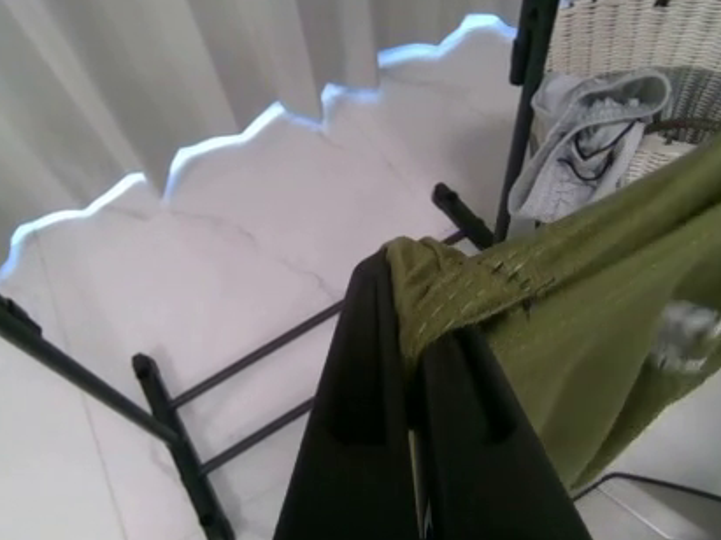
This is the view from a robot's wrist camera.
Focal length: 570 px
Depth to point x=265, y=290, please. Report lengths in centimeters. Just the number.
118.1

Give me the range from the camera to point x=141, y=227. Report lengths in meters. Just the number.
1.305

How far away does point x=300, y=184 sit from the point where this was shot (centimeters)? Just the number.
132.9

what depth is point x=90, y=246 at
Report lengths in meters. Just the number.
1.291

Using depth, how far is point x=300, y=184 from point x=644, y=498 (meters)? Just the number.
0.939

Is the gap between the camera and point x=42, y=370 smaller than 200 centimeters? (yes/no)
Yes

